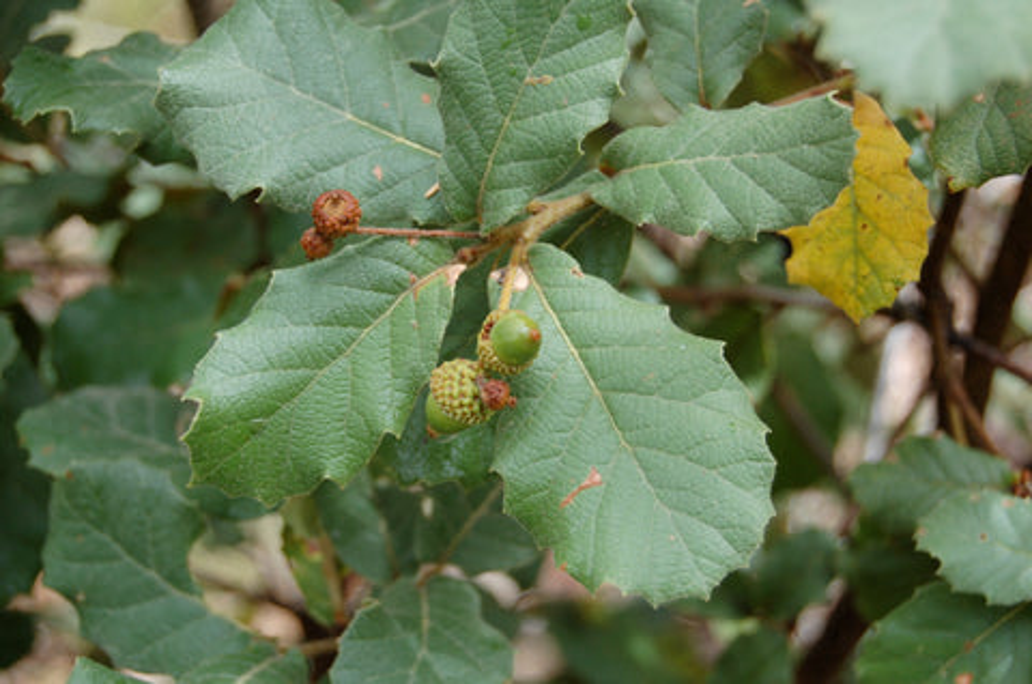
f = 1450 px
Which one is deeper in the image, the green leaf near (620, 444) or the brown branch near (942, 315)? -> brown branch
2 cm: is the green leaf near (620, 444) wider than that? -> yes
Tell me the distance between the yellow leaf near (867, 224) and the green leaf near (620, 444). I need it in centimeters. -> 7.1
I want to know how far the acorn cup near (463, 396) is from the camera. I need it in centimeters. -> 24.4
